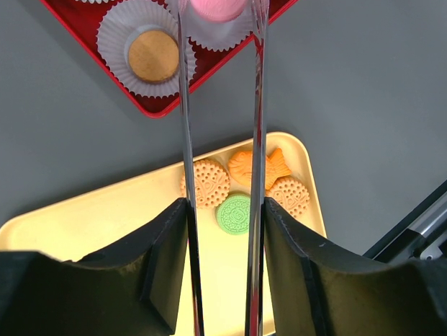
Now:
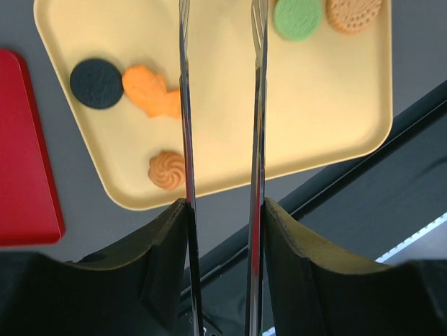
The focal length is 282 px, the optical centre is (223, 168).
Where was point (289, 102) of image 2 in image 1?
[241, 279]
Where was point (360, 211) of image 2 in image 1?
out of view
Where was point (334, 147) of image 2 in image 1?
hidden
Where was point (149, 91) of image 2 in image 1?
hidden
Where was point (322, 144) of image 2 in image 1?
hidden
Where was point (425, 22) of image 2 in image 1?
[352, 200]
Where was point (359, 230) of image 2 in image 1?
out of view
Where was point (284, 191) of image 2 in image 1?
out of view
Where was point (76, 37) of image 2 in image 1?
hidden
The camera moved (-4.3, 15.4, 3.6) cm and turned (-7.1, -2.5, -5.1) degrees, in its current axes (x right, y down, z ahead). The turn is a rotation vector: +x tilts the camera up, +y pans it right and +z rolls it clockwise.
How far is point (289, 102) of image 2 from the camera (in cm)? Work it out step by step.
Match in image 1: (241, 279)
Lens distortion: small
Corrected for the turn = (241, 279) rotated by (7.1, 2.5, 5.1) degrees = (244, 242)
Disparity in y = 242 - 102 = 140 px
Pixels from centre = 242 - 168 = 74 px
Depth = (focal length * move down - pixels from centre * move ahead) / disparity = (282 * 15.4 - 74 * 3.6) / 140 = (4342.8 - 266.4) / 140 = 4076.4 / 140 = 29.1 cm
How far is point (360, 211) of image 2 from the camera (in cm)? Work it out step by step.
Match in image 1: out of view, so can't triangulate
Estimated depth ≈ 34.3 cm
